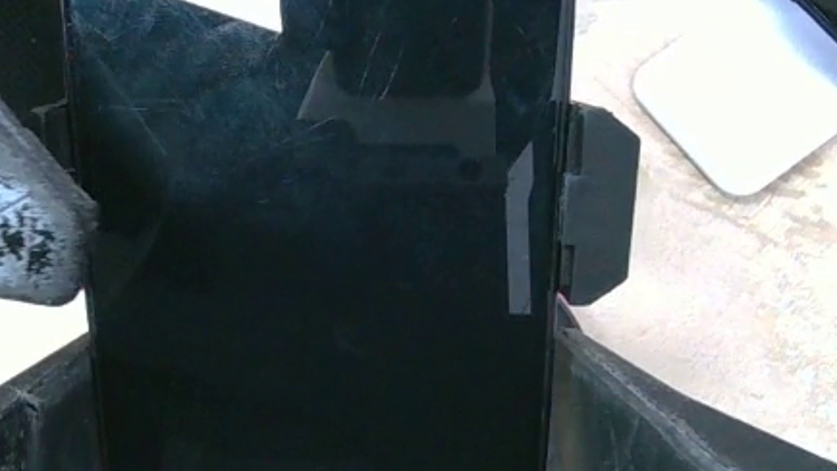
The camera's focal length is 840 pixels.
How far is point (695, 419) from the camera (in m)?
0.101
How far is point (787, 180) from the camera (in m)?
0.321
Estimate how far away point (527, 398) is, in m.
0.127
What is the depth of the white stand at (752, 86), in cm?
32.8
